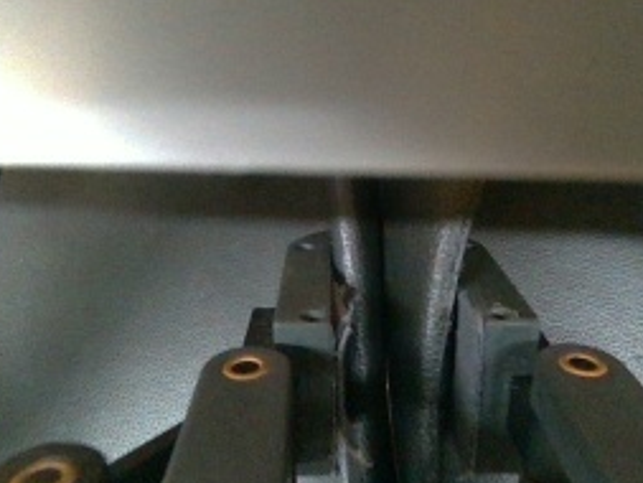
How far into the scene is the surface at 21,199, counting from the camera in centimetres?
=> roughly 13.7 cm
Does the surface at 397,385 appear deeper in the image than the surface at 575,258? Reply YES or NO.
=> NO
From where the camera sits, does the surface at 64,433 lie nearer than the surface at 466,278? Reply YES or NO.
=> NO
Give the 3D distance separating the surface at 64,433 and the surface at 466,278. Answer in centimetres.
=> roughly 9.8 cm
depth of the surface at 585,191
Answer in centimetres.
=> roughly 12.2 cm
